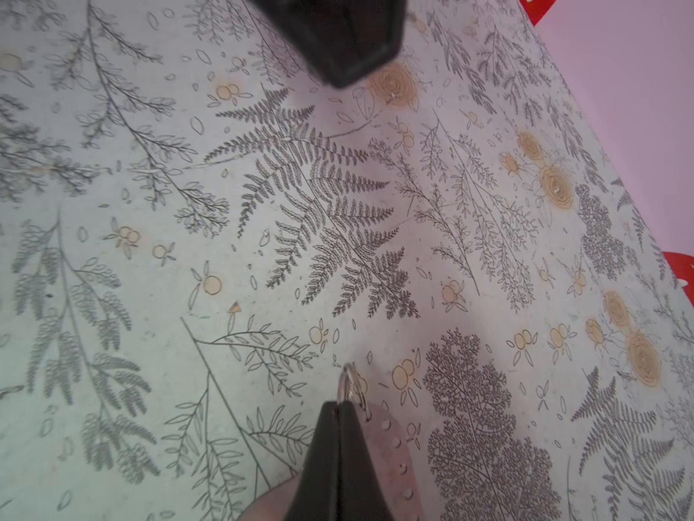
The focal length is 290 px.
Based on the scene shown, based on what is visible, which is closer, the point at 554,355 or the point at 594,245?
the point at 554,355

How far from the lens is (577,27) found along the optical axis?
0.332m

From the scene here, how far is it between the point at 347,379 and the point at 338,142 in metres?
0.134

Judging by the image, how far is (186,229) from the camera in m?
0.141

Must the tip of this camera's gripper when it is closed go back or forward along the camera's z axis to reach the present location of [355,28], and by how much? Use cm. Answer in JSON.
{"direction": "back", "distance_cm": 4.5}

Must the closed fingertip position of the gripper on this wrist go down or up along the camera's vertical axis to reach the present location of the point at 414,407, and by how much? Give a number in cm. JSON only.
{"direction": "down", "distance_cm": 2.7}

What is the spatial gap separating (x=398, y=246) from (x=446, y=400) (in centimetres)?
8.8

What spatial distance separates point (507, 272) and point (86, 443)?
24.7 cm

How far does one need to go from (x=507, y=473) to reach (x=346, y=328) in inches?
4.87

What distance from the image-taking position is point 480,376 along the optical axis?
0.184 m

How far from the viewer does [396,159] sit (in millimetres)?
203

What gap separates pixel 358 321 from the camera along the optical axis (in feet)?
0.533

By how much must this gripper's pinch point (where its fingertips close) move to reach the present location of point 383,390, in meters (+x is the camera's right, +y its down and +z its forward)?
(0.023, 0.016, 0.063)

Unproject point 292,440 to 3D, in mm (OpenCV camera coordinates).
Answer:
(-25, 78, 136)

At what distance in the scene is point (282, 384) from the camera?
14.0cm

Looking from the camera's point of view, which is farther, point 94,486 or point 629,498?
point 629,498

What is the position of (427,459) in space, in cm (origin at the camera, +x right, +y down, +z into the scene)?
(4.3, 9.9, 15.8)

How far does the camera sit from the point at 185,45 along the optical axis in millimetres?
166

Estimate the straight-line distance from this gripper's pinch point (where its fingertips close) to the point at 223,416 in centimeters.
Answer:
6.2

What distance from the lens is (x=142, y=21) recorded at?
6.28 inches

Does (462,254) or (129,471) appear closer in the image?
(129,471)

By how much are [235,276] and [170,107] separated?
9.4 cm

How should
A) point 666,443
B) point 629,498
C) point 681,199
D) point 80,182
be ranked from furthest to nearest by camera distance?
point 681,199 → point 666,443 → point 629,498 → point 80,182

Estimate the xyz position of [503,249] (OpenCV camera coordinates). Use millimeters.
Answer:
(115, -8, 219)

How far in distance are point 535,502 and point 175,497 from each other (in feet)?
0.631

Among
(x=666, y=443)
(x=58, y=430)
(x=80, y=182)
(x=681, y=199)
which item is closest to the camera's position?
(x=58, y=430)

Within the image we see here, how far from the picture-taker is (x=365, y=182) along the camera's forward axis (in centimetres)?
18.9
